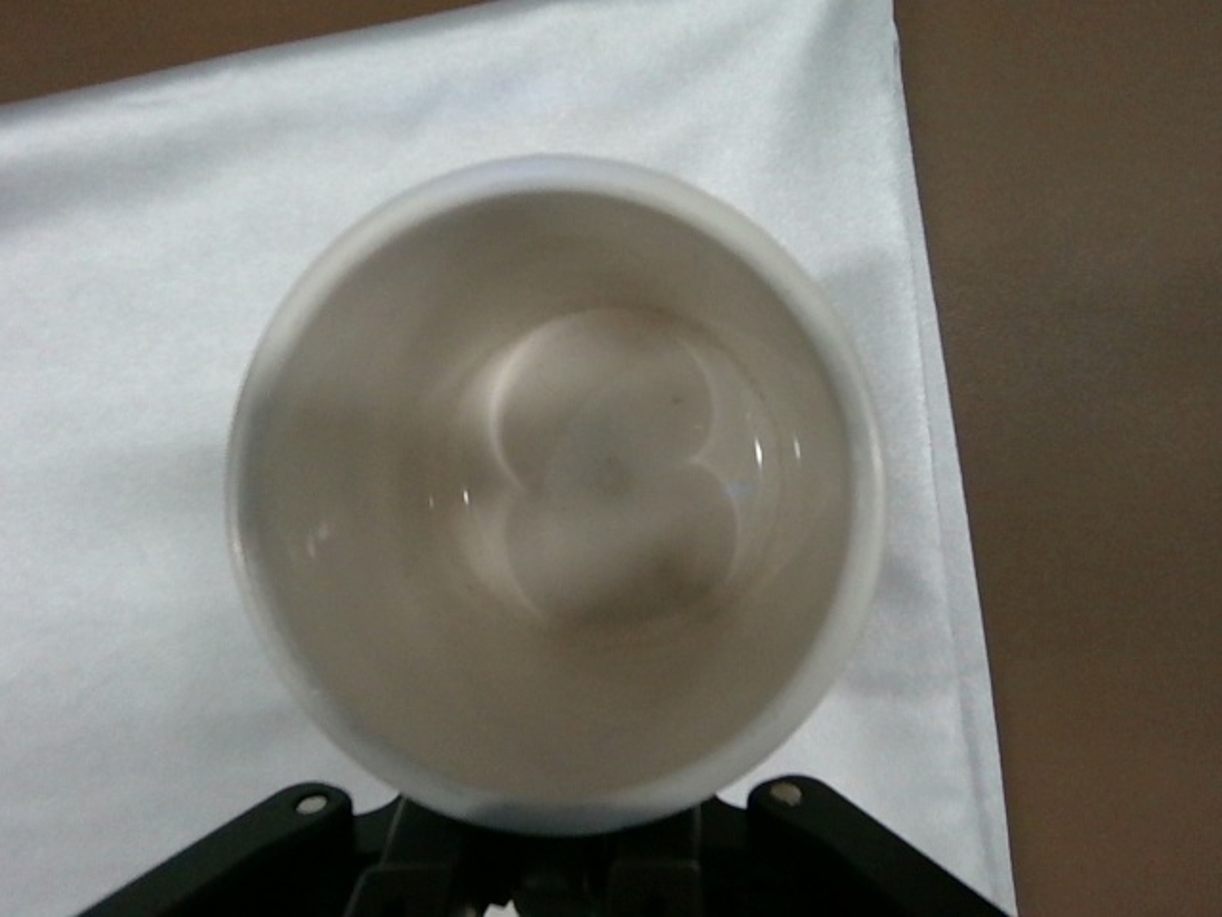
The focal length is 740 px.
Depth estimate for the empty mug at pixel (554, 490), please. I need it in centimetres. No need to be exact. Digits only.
20

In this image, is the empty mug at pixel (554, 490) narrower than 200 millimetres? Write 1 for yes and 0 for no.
1

